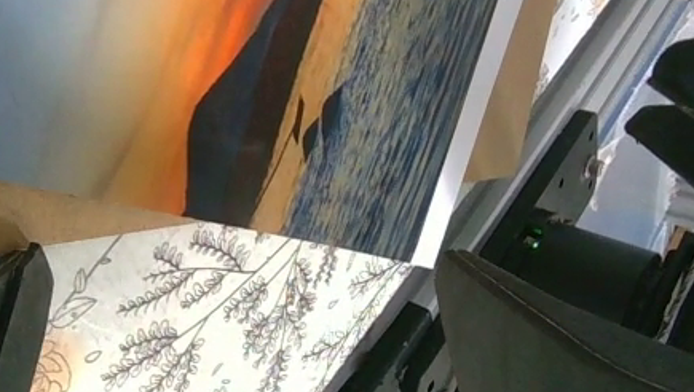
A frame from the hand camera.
Ranking the surface at (372, 177) and the surface at (474, 198) by depth, the farther comes out as the surface at (474, 198).
Of the surface at (658, 185) and the surface at (549, 24), the camera is closer to the surface at (549, 24).
Of the surface at (445, 209) and the surface at (166, 199), the one sitting further away is the surface at (445, 209).
In camera coordinates, the surface at (490, 158) has a depth of 0.322 m.
